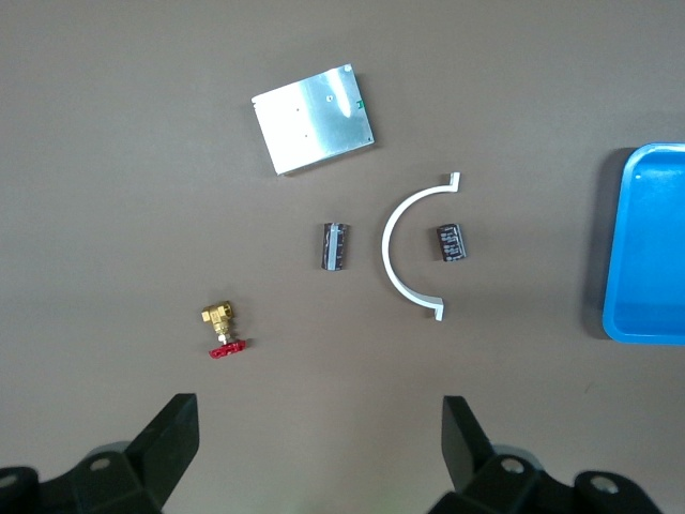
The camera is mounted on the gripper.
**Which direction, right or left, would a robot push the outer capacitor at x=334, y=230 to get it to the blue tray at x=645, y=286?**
Right

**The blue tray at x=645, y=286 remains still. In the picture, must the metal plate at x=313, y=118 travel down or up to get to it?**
Down

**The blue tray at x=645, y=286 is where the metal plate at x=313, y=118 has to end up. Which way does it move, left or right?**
Right

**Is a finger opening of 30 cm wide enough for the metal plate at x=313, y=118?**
Yes

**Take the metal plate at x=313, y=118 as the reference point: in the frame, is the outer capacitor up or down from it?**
Down

